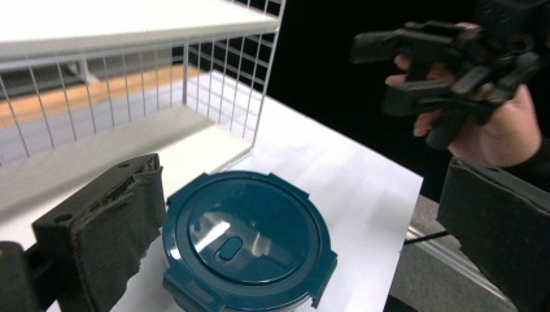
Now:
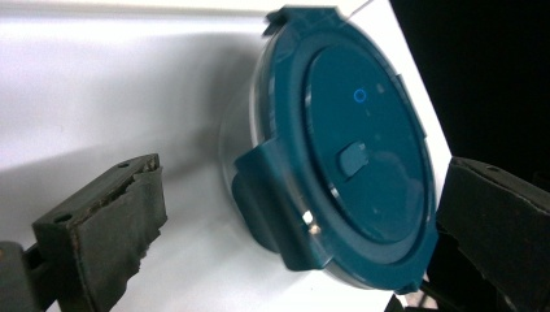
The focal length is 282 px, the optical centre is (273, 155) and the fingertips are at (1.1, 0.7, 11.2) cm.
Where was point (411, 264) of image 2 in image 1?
[303, 283]
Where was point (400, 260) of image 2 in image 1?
[297, 284]
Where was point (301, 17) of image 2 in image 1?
[180, 194]
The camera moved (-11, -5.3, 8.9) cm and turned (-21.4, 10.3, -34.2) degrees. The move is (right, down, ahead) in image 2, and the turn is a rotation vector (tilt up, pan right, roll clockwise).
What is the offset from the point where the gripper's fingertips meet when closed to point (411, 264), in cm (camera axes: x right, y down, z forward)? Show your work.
Same point in image 1: (303, 283)
Lens distortion: small
With the camera's turn undone = (303, 283) rotated by (21.4, -10.3, 34.2) degrees = (212, 157)
Parallax in x = 212 - 411 = -199 px
Pixels from centre = 212 - 273 = -61 px
Depth = (focal length · move right - pixels from centre · move ahead) / parallax = (282 · (-11) - (-61) · 8.9) / (-199) = (-3102 - (-542.9)) / (-199) = -2559.1 / (-199) = 12.9 cm
Right of the camera = (x - centre x) · depth / focal length = (411 - 273) · 12.9 / 282 = 6.3 cm
Down from the camera = (y - centre y) · depth / focal length = (264 - 155) · 12.9 / 282 = 5.0 cm
Offset = (right, down, depth) - fingertips = (6.3, 5.0, 12.9) - (1.1, 0.7, 11.2) = (5.2, 4.3, 1.7) cm
Between the fingers? no
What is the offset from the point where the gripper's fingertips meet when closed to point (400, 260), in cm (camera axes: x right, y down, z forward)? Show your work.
Same point in image 1: (297, 284)
Lens distortion: small
With the camera's turn undone = (297, 284) rotated by (21.4, -10.3, 34.2) degrees = (207, 155)
Parallax in x = 207 - 400 = -193 px
Pixels from centre = 207 - 273 = -66 px
Depth = (focal length · move right - pixels from centre · move ahead) / parallax = (282 · (-11) - (-66) · 8.9) / (-193) = (-3102 - (-587.4)) / (-193) = -2514.6 / (-193) = 13.0 cm
Right of the camera = (x - centre x) · depth / focal length = (400 - 273) · 13.0 / 282 = 5.9 cm
Down from the camera = (y - centre y) · depth / focal length = (260 - 155) · 13.0 / 282 = 4.8 cm
Offset = (right, down, depth) - fingertips = (5.9, 4.8, 13.0) - (1.1, 0.7, 11.2) = (4.8, 4.1, 1.8) cm
Between the fingers? no
